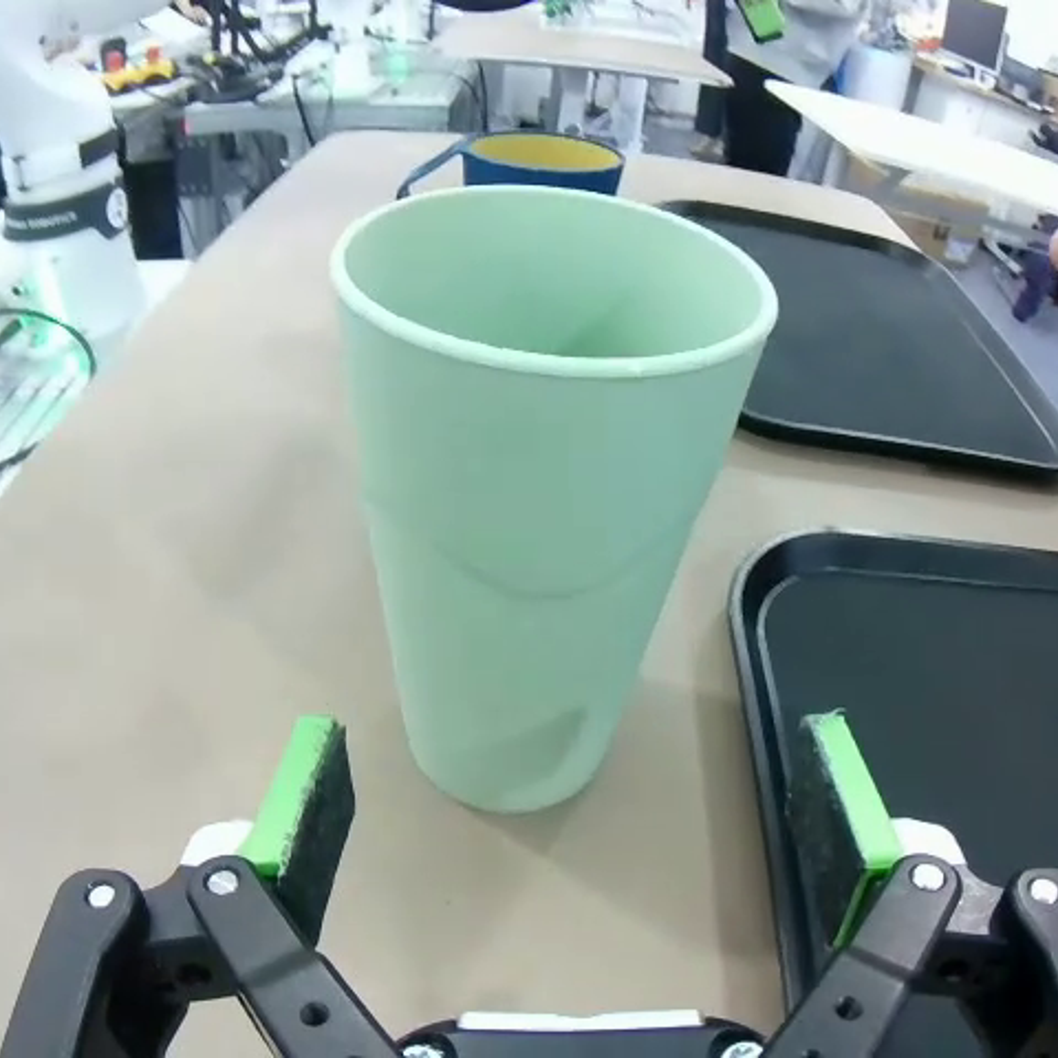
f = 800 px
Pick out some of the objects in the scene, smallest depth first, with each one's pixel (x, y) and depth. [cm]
1. light green plastic cup: [547, 386]; 12.0 cm
2. blue mug: [516, 157]; 38.3 cm

